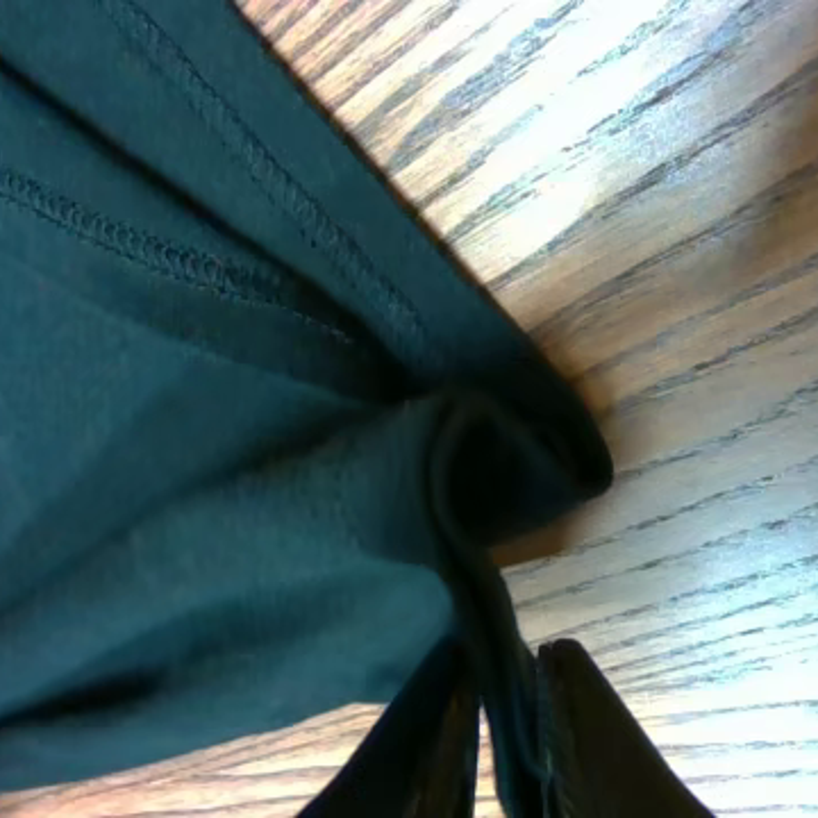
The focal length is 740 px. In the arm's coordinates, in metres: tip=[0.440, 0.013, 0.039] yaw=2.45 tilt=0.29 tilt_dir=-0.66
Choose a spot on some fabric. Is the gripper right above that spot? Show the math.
Fabric: at (180, 428)
Where the gripper would land: (573, 505)
Offset right in the picture ≈ -0.083 m
Offset up in the picture ≈ 0.003 m
Picture right, in the arm's axes = (cos(yaw), sin(yaw)) = (cos(2.45), sin(2.45)) = (-0.770, 0.638)
Picture up, in the arm's axes = (-sin(yaw), cos(yaw)) = (-0.638, -0.770)
Move = offset right × picture right + offset up × picture up = -0.083 × (-0.770, 0.638) + 0.003 × (-0.638, -0.770) = (0.062, -0.055) m
Target = tip + move = (0.440, 0.013) + (0.062, -0.055) = (0.502, -0.042) m
Length of the move = √(0.062² + (-0.055)²) = 0.083 m
Lined up (within 0.02 m)? 0.083 ≥ 0.02, so no
